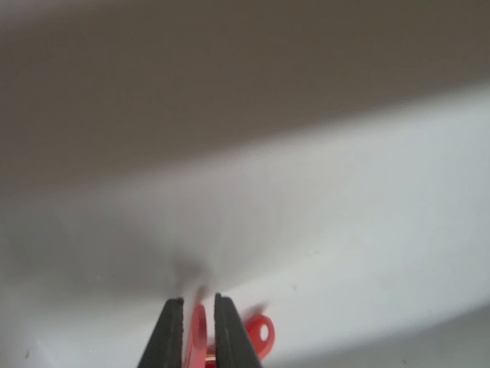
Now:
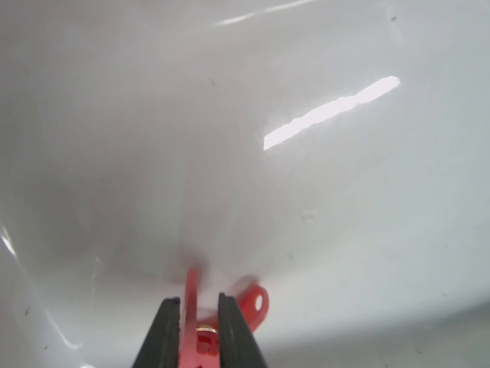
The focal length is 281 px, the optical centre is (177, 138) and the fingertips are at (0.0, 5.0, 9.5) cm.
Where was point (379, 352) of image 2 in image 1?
[370, 363]
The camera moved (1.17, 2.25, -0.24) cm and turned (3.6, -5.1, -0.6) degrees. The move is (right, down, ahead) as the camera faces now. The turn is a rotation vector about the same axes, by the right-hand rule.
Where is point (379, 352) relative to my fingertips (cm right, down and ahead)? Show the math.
Match in image 1: (370, 363)
Lens distortion: small
Corrected for the turn = (370, 363) rotated by (-3.6, 5.1, 0.6) degrees = (419, 414)
Parallax in y = 414 - 352 = 62 px
Pixels from centre = 414 - 138 = 276 px
Depth = (focal length * move down - pixels from centre * move ahead) / parallax = (281 * 2.25 - 276 * (-0.24)) / 62 = (632.25 - (-66.24)) / 62 = 698.49 / 62 = 11.3 cm
Right of the camera ≈ 8.1 cm
Down from the camera ≈ 8.0 cm
Offset = (right, down, depth) - fingertips = (8.1, 8.0, 11.3) - (0.0, 5.0, 9.5) = (8.1, 3.0, 1.8) cm
If I closed now, would that point be between the fingertips? no
